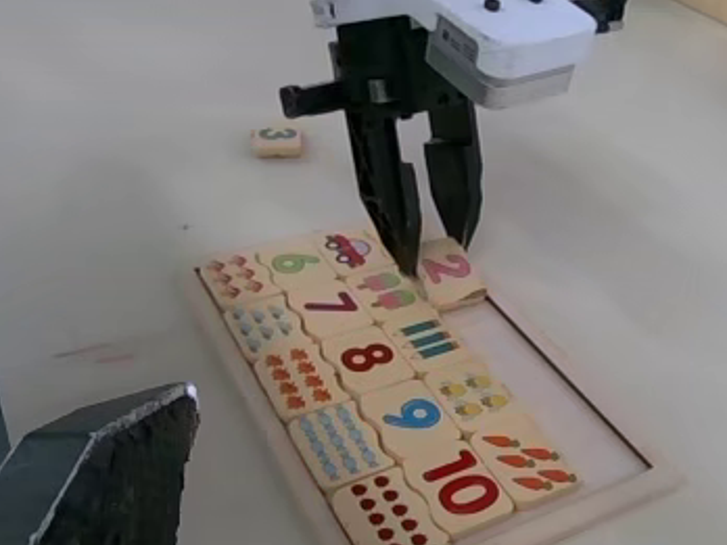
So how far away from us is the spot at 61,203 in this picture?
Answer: I'd estimate 0.424 m.
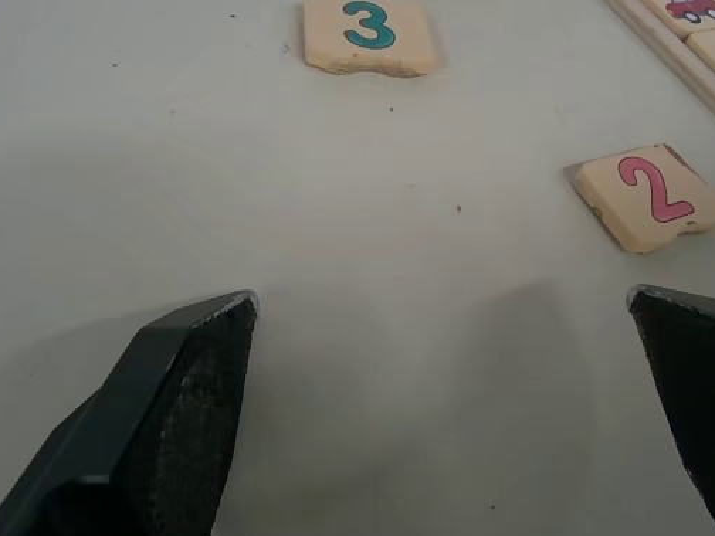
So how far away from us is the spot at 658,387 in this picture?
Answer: I'd estimate 0.088 m.
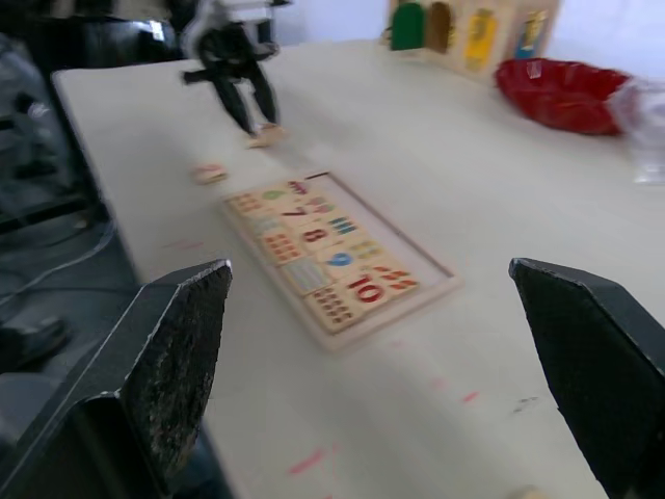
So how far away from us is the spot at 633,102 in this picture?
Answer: I'd estimate 0.495 m.
